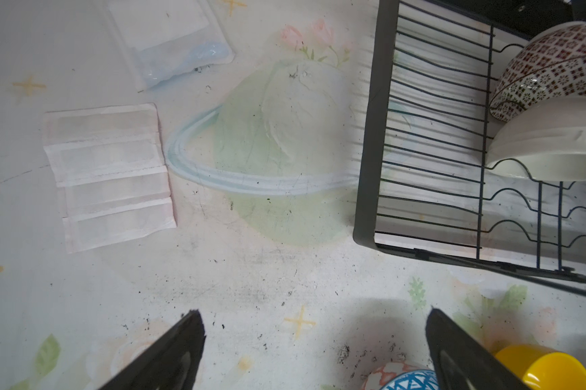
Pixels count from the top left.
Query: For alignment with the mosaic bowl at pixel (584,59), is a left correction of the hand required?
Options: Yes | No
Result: No
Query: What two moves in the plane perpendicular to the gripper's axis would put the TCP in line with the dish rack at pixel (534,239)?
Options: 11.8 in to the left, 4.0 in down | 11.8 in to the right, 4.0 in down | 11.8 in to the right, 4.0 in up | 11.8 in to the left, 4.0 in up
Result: 11.8 in to the right, 4.0 in down
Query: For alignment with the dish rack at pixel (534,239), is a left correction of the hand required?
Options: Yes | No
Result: No
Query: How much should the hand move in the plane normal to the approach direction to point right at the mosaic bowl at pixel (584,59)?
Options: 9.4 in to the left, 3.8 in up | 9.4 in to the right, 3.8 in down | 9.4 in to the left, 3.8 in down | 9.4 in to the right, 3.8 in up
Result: 9.4 in to the right, 3.8 in up
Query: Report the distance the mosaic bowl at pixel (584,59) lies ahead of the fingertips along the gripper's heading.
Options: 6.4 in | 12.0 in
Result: 6.4 in
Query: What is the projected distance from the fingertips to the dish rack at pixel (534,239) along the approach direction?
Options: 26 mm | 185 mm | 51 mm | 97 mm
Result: 185 mm
